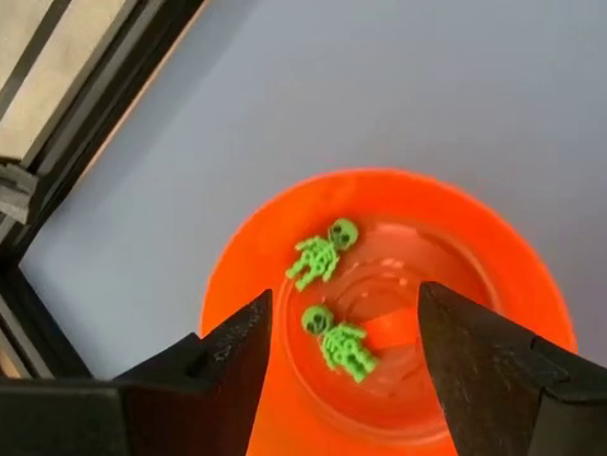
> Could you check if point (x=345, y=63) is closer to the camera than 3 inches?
nope
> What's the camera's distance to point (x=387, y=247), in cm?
Around 16.9 centimetres.
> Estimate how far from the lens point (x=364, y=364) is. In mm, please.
It's 165 millimetres away.
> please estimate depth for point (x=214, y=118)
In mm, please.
199 millimetres or so.
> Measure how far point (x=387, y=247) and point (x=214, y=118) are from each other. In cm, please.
Just about 10.4 centimetres.
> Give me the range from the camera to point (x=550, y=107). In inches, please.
It's about 6.0 inches away.
